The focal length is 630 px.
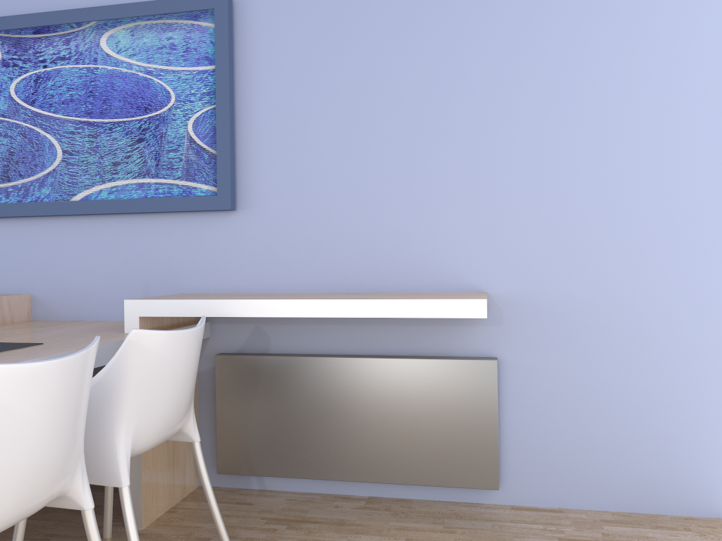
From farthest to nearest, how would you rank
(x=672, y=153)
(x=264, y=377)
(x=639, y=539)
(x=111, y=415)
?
(x=264, y=377)
(x=672, y=153)
(x=639, y=539)
(x=111, y=415)

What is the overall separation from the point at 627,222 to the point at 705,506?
3.59 ft

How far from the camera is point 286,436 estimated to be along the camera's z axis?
2562mm

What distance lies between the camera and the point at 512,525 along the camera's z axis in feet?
7.45

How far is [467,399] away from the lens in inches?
95.0

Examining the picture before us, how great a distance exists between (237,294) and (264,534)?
939 mm

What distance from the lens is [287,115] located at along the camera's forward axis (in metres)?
2.63

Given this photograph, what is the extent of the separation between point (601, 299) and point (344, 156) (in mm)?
1161

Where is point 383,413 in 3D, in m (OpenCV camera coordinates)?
(0.09, 0.57, 2.48)

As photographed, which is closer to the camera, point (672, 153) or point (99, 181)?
point (672, 153)

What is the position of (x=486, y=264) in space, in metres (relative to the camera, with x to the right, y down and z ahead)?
(0.49, -0.02, 2.47)

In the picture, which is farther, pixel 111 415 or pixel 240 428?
pixel 240 428

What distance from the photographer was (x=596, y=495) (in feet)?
7.87

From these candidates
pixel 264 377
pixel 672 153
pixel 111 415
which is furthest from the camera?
pixel 264 377

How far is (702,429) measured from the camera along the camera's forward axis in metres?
2.32

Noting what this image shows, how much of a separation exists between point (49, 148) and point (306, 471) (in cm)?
180

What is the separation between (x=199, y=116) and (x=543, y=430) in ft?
6.22

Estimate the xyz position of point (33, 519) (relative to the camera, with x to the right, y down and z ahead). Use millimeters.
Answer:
(-1249, 951, 2385)

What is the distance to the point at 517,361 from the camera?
2.45 m

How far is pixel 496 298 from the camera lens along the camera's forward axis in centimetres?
247

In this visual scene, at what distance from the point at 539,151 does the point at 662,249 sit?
1.93 ft

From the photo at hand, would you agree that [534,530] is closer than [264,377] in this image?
Yes

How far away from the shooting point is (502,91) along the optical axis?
2449mm
